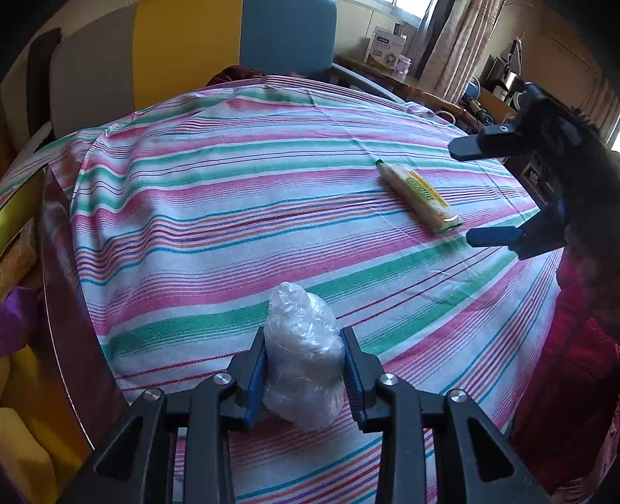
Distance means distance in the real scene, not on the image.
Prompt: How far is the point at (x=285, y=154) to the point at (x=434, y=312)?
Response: Around 20.5 cm.

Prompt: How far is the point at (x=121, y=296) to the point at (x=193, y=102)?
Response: Around 29.2 cm.

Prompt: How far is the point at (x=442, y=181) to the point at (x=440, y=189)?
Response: Around 3.0 cm.

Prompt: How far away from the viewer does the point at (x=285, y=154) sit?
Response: Around 22.9 cm.

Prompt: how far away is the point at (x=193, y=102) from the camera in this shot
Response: Around 25.1 cm.

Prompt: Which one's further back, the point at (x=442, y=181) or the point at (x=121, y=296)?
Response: The point at (x=442, y=181).

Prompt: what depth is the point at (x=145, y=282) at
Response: Around 12.0 cm.

